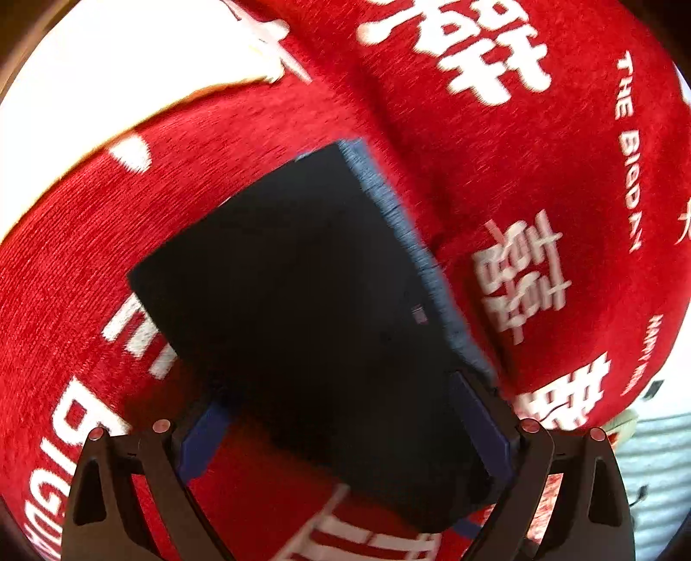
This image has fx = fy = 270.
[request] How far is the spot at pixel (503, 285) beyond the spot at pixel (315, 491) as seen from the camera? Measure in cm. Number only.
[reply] 15.5
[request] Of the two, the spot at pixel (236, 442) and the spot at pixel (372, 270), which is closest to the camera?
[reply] spot at pixel (236, 442)
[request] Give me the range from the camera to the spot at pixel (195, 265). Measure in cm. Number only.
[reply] 10.5
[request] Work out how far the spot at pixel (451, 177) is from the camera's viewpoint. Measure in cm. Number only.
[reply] 23.8
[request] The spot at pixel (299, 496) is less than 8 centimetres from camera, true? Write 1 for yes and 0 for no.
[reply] 0
